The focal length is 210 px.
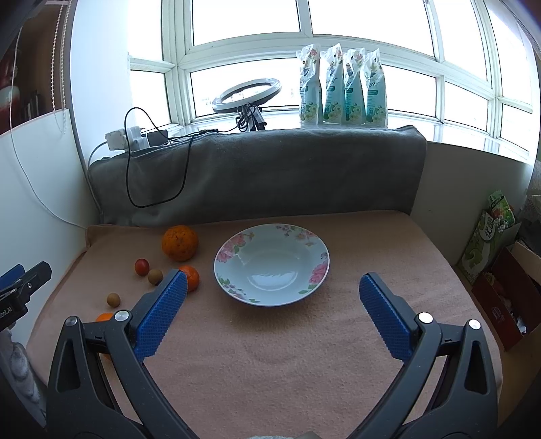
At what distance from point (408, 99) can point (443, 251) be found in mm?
1001

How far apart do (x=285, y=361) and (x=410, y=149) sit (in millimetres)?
428

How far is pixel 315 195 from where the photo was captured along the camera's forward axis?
41.1 centimetres

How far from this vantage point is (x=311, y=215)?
437 millimetres

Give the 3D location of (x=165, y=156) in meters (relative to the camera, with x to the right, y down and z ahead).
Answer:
(-0.214, -0.113, 0.368)

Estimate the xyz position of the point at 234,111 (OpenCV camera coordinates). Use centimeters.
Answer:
(-11.6, -30.9, 57.3)

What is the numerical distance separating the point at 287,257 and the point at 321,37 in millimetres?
1088

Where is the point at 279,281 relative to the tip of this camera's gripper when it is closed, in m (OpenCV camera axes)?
(0.009, 0.068, 0.177)

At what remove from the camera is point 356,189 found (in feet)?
1.316

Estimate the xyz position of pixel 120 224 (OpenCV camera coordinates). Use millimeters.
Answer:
(-411, 29, 453)

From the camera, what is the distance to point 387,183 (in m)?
0.388

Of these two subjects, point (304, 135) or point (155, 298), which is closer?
point (155, 298)

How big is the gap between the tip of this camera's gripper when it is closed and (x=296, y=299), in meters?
0.138

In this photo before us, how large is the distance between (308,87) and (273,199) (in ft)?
0.996

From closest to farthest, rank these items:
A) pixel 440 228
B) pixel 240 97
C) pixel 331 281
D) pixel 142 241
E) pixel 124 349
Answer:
pixel 124 349, pixel 331 281, pixel 142 241, pixel 440 228, pixel 240 97

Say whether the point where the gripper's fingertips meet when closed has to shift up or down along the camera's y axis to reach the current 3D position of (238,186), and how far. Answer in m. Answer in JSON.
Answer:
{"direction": "up", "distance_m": 0.087}

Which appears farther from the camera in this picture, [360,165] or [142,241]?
[142,241]

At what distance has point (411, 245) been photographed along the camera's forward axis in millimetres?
330

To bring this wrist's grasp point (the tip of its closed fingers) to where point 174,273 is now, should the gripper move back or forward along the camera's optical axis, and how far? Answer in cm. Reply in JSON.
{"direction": "back", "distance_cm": 3.2}

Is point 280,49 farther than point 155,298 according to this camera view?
Yes

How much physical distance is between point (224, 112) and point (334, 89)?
0.335 metres

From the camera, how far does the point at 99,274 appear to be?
1.059 ft

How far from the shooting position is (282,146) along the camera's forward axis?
35.7 cm

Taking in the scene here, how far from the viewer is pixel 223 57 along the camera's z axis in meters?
0.834

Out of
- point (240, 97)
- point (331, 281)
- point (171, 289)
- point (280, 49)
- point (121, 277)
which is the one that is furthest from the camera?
point (280, 49)

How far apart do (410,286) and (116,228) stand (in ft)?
2.153

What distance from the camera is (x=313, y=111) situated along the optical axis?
1.587ft
